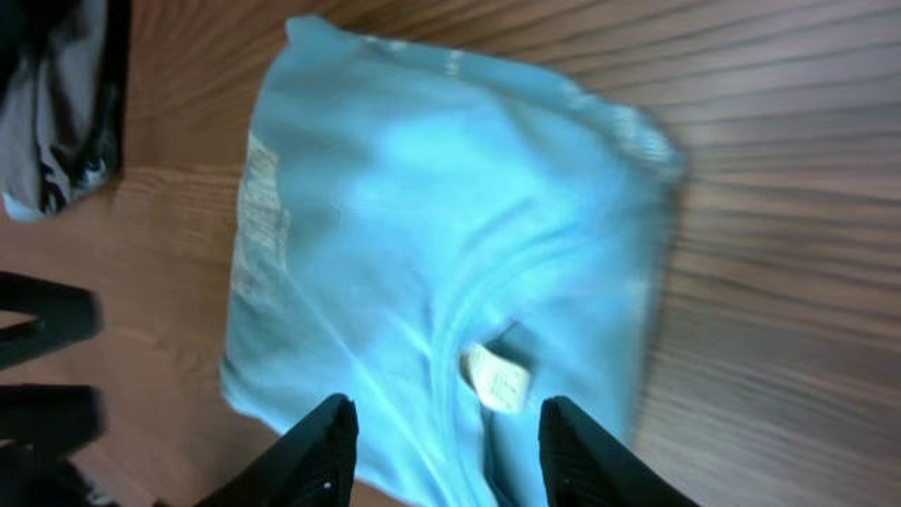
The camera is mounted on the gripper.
- hand move to the grey garment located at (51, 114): Left by 12.2 inches, then up by 0.9 inches, then forward by 11.4 inches
